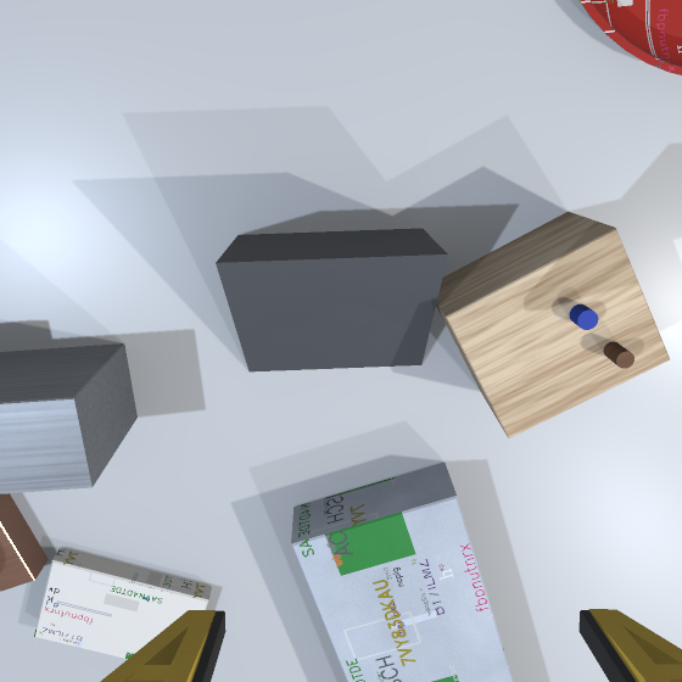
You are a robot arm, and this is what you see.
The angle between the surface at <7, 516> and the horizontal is 90 deg.
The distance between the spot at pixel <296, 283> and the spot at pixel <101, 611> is 203 mm.
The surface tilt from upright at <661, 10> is 90 deg.
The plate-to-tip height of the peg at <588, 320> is 8 mm.
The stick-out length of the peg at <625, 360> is 11 mm.
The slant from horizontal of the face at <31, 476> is 0 deg.
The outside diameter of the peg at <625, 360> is 7 mm.
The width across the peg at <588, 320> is 7 mm.
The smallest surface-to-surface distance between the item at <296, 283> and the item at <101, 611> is 116 mm.
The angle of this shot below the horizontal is 72 deg.
